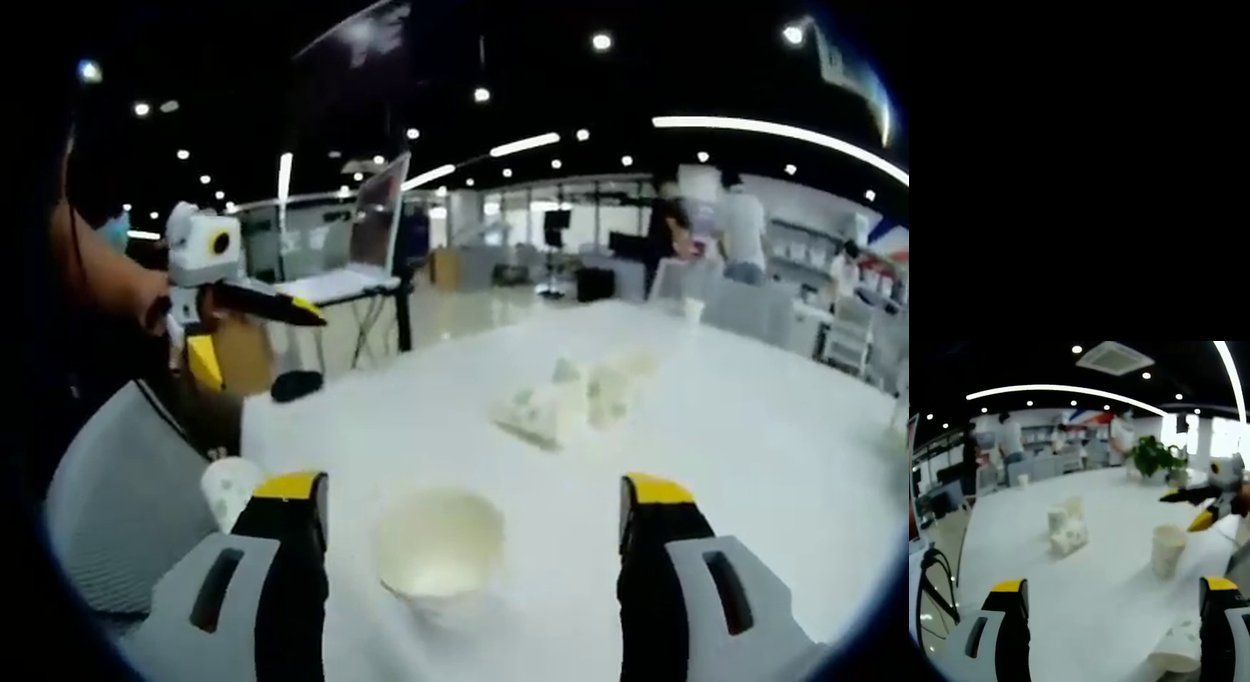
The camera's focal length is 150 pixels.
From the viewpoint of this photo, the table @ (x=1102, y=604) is 0.237 m away.
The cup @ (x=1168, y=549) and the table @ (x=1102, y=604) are 0.158 m apart.
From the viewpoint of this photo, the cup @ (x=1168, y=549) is 0.228 m away.
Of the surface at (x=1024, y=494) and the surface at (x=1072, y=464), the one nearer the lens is the surface at (x=1024, y=494).
